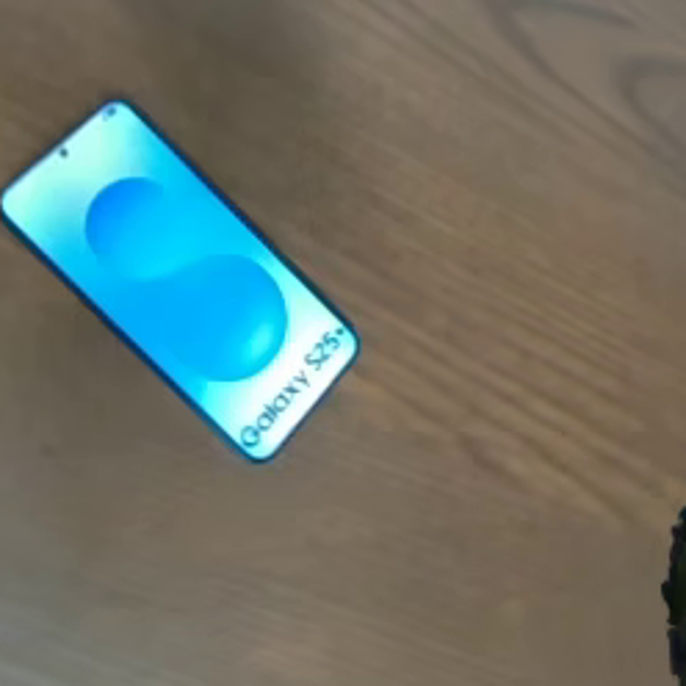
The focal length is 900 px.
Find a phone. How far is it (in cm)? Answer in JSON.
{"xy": [120, 217], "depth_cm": 38.1}
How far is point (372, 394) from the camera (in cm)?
41.2
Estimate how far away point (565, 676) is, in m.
0.411
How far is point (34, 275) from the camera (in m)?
0.369
